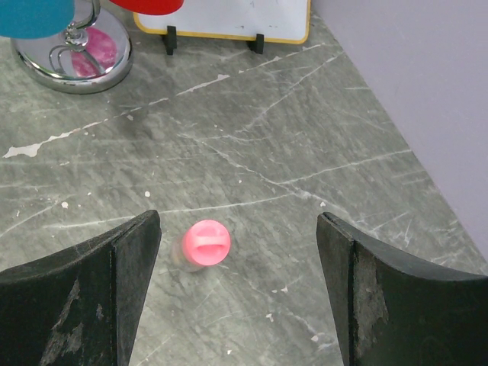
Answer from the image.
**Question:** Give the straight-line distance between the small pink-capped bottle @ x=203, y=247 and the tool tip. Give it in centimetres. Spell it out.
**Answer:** thirteen centimetres

